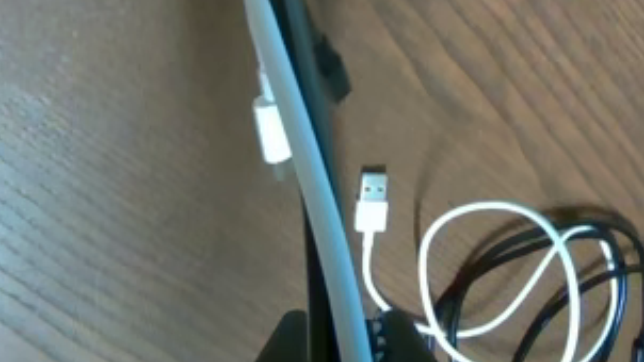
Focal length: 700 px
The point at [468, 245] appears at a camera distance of 34.4 cm.
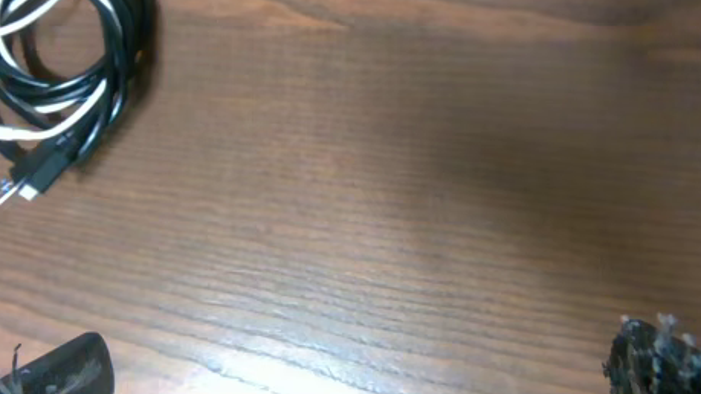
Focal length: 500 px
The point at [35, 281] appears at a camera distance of 24.8 cm.
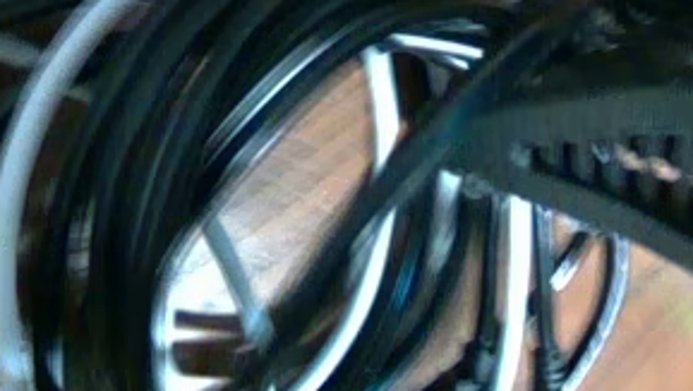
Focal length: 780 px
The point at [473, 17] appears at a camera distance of 11.7 cm.
